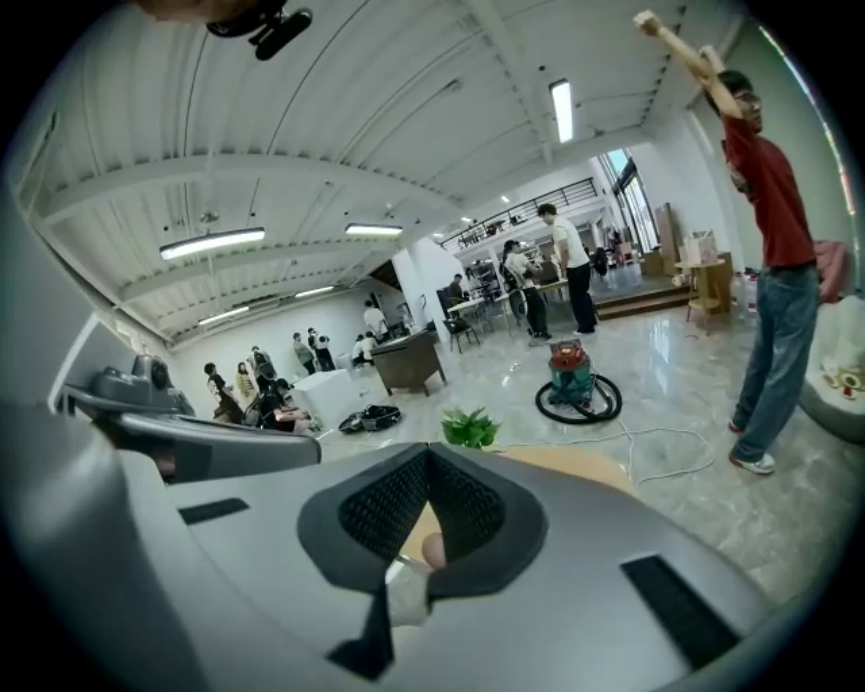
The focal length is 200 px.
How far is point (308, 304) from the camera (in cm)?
548.8
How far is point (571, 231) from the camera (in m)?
2.12
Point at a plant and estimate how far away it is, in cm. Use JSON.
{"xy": [468, 427], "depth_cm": 54.3}
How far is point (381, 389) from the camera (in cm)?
347.7
